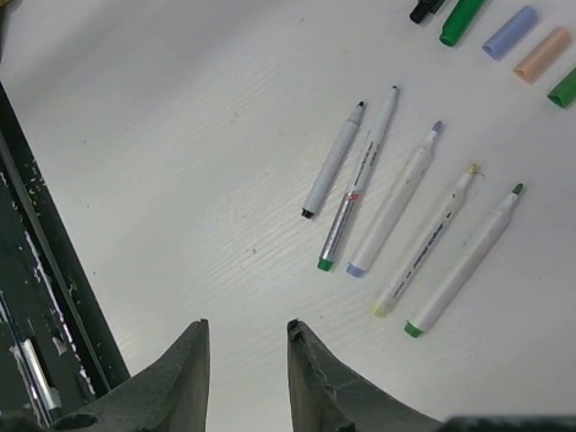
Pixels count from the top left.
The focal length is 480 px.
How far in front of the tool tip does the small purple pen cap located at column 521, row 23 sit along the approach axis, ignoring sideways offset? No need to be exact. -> 21 centimetres
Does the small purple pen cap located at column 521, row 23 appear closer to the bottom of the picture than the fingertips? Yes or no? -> no
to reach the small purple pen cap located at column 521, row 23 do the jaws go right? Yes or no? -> yes
